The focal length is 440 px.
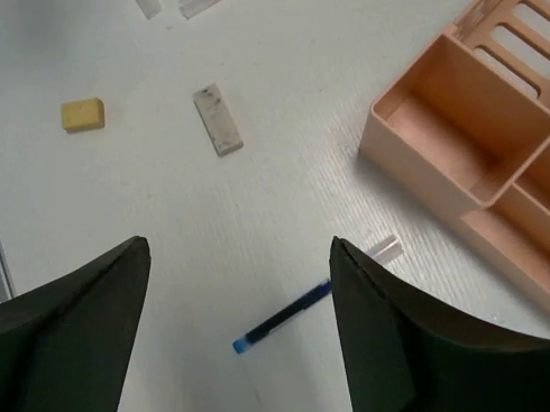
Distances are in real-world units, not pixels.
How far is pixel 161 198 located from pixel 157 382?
141 mm

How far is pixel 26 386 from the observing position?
72 millimetres

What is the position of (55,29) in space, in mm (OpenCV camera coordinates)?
(-196, -157, 379)

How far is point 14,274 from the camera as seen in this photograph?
0.35 metres

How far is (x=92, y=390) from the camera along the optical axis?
100mm

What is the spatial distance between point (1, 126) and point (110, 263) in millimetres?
336

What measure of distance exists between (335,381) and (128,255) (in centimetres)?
23.4

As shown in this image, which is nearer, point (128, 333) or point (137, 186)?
point (128, 333)

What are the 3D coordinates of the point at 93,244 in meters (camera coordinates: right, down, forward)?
(-0.147, 0.031, 0.350)

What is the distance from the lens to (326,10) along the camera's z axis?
352 millimetres

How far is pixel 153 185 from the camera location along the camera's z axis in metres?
0.35

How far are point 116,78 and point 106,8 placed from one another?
6.7 cm

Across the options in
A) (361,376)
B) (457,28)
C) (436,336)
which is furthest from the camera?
(457,28)

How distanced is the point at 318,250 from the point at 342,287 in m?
0.19

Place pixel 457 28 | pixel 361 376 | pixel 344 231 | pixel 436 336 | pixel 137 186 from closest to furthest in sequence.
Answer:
pixel 436 336 < pixel 361 376 < pixel 457 28 < pixel 344 231 < pixel 137 186

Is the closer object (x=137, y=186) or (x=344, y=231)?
(x=344, y=231)

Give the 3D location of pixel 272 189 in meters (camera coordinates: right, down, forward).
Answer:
(-0.002, -0.013, 0.339)

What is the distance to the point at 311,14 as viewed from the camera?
1.159 ft

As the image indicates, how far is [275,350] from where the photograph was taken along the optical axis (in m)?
0.32

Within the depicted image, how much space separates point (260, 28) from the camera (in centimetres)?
35.7

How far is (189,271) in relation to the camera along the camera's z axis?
1.108ft

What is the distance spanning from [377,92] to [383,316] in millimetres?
276

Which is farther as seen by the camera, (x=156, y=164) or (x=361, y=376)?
(x=156, y=164)
